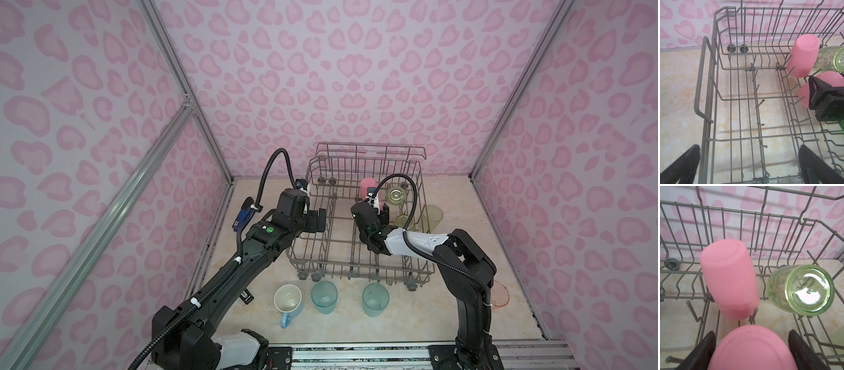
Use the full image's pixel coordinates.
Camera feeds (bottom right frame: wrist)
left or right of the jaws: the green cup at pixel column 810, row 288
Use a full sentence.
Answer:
Compared with the jaws, the green cup at pixel column 810, row 288 is off to the right.
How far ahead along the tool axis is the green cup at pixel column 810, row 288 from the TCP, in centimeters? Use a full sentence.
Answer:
Along the tool axis, the green cup at pixel column 810, row 288 sits beyond the tool tip by 5.1 cm.
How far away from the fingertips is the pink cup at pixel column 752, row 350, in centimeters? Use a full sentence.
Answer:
Right now, the pink cup at pixel column 752, row 350 is 2.5 cm from the gripper tips.
